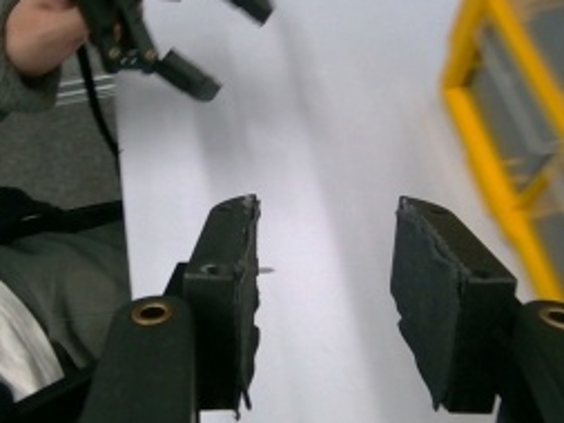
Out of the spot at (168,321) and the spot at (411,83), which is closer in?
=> The spot at (168,321).
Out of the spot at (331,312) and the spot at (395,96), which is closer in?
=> The spot at (331,312).
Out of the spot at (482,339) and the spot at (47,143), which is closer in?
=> The spot at (482,339).
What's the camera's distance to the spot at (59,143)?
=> About 126.7 cm.
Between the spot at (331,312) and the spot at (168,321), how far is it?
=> About 29.6 cm.
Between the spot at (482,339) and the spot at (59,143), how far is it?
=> About 136.0 cm.
